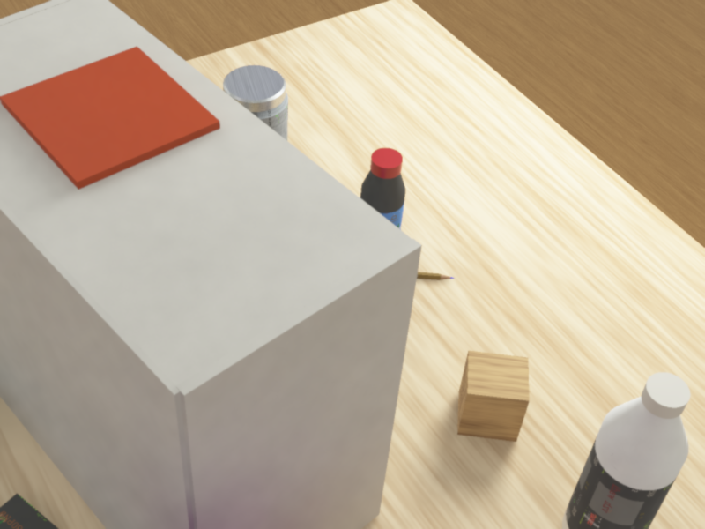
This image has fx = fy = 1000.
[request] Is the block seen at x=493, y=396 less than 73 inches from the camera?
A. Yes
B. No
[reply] A. Yes
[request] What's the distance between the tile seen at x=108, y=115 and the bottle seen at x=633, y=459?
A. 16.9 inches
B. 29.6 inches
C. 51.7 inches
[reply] A. 16.9 inches
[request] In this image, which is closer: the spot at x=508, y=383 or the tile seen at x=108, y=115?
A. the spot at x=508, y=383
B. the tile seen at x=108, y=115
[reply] B. the tile seen at x=108, y=115
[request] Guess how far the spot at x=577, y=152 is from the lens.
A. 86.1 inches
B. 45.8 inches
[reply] B. 45.8 inches
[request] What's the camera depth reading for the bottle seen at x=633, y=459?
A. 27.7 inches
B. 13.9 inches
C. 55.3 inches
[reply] A. 27.7 inches
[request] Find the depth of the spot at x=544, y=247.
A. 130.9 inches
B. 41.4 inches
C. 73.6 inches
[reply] B. 41.4 inches
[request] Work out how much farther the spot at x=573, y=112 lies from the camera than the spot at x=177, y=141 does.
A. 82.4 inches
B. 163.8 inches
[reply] A. 82.4 inches
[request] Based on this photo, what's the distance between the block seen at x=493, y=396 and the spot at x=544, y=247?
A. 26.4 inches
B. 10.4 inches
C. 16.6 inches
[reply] B. 10.4 inches
